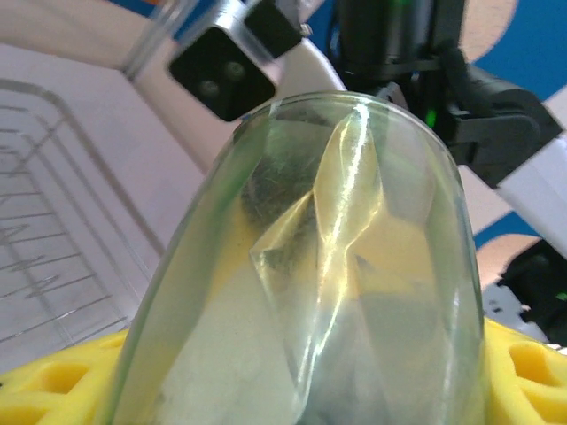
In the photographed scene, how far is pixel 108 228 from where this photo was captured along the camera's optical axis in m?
0.477

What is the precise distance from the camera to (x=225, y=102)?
0.162 metres

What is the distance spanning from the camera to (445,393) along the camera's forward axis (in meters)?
0.057

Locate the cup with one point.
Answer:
(328, 266)

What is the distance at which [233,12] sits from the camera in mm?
136

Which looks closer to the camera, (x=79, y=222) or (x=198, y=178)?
(x=79, y=222)

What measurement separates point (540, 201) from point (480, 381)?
262 mm

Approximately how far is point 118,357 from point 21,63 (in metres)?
0.685

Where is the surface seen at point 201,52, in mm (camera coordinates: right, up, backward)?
(-34, 66, -143)

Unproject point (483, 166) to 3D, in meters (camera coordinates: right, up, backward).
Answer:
(0.130, 0.030, -0.226)

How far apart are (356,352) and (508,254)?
2.443ft

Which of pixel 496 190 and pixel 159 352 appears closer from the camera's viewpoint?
pixel 159 352

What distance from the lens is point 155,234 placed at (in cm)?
53.9

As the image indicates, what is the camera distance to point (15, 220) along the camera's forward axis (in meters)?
0.388

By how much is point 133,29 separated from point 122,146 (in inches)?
12.17

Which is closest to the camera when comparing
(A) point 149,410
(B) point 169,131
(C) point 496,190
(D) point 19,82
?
(A) point 149,410

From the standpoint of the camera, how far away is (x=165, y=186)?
63.6cm

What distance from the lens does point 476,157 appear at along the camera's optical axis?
0.221 meters
